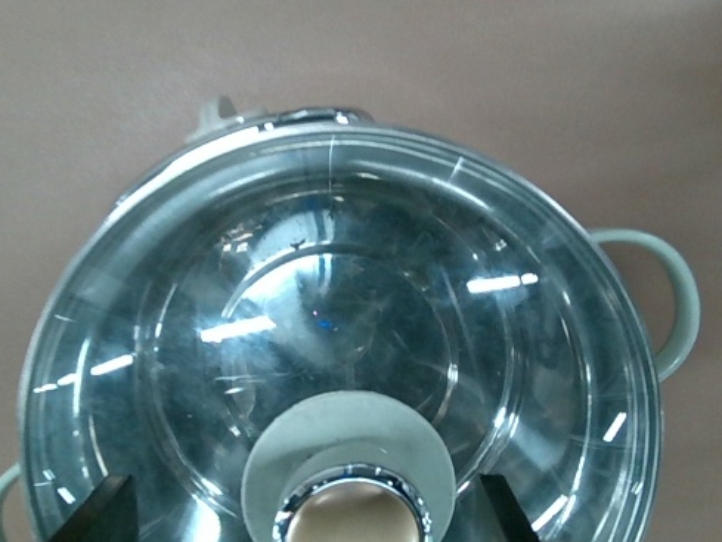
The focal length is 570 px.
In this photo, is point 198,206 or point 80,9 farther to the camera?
point 80,9

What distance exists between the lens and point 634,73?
34.2 cm

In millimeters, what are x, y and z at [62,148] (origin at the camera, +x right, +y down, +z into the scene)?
(-171, -70, 321)

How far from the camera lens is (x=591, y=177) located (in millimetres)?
349

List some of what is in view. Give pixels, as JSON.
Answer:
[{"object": "glass lid", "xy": [338, 352]}]

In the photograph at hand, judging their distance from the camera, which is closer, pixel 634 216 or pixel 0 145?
pixel 0 145

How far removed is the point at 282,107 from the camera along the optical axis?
0.329 metres

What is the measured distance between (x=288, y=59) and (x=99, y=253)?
0.646 feet

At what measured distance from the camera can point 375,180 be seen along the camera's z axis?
17.8cm

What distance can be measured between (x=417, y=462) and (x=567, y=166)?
245mm

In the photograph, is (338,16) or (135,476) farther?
(338,16)

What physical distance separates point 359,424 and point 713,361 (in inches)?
12.27

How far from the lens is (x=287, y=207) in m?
0.184

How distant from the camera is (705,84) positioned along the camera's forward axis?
34.6cm

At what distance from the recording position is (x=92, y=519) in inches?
4.88

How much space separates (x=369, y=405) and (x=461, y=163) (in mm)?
77

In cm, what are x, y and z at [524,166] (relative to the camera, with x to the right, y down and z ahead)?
(9.8, -6.3, 34.5)

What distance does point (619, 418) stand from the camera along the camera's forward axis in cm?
19.2
